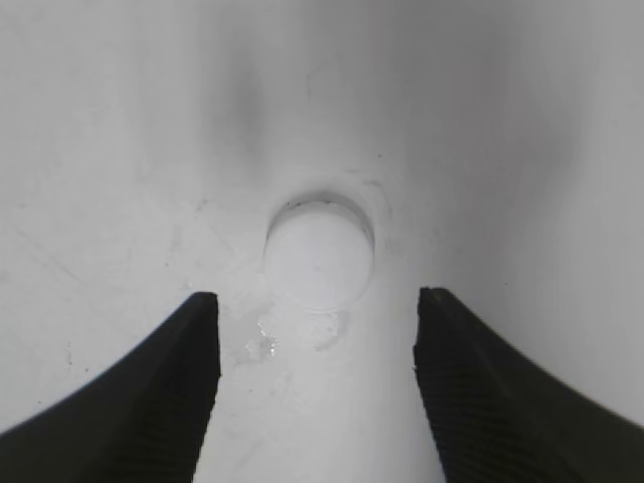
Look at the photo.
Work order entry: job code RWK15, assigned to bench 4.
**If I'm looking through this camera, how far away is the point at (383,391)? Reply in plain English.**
Relative to the camera, the point at (383,391) sits at a depth of 7.7 in.

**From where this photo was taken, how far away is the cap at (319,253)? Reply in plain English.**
From where the picture was taken, the cap at (319,253) is about 6.5 in away.

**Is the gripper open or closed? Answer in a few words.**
It is open.

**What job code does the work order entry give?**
The job code is RWK15.

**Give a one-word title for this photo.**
Disc

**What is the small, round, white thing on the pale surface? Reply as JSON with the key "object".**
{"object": "round white disc, possibly a cap"}

